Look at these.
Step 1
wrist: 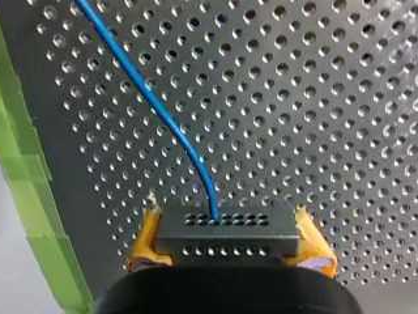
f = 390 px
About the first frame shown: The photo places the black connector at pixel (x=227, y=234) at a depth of eleven centimetres.
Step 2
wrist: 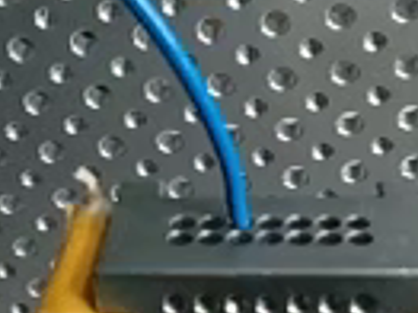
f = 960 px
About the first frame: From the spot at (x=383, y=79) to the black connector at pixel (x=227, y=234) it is twenty-three centimetres.
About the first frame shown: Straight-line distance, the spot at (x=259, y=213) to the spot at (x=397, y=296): thirty-five centimetres.
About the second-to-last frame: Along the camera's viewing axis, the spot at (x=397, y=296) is forty centimetres out.
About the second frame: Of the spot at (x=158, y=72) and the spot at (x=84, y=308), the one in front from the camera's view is the spot at (x=84, y=308).
